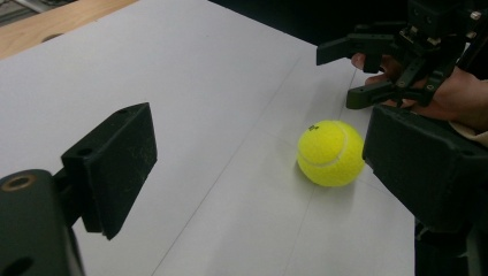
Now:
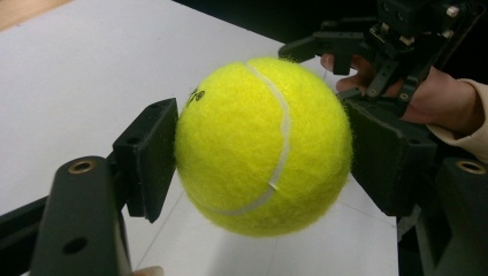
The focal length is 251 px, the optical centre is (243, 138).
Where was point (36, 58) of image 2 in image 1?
[110, 47]
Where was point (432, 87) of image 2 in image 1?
[455, 84]
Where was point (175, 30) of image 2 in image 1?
[221, 29]
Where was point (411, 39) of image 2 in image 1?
[438, 40]
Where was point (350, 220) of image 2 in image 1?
[373, 198]
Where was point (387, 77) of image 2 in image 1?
[415, 72]
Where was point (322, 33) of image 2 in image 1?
[357, 35]
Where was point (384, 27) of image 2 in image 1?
[413, 29]
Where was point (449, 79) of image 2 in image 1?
[473, 79]
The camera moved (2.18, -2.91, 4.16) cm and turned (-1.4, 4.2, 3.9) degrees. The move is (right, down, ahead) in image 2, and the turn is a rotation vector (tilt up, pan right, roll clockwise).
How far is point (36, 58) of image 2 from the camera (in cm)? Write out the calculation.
Match in image 1: (110, 47)
Lens distortion: small
With the camera's turn undone = (110, 47) rotated by (1.4, -4.2, -3.9) degrees = (78, 46)
Shift in x = 78 - 36 = 42 px
Pixels from centre = 78 - 243 = -165 px
Depth = (focal length * move right - pixels from centre * move ahead) / shift = (251 * 2.18 - (-165) * 4.16) / 42 = (547.18 - (-686.4)) / 42 = 1233.58 / 42 = 29.4 cm
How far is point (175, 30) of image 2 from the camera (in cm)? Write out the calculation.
Match in image 1: (221, 29)
Lens distortion: small
With the camera's turn undone = (221, 29) rotated by (1.4, -4.2, -3.9) degrees = (194, 23)
Shift in x = 194 - 175 = 19 px
Pixels from centre = 194 - 243 = -49 px
Depth = (focal length * move right - pixels from centre * move ahead) / shift = (251 * 2.18 - (-49) * 4.16) / 19 = (547.18 - (-203.84)) / 19 = 751.02 / 19 = 39.5 cm
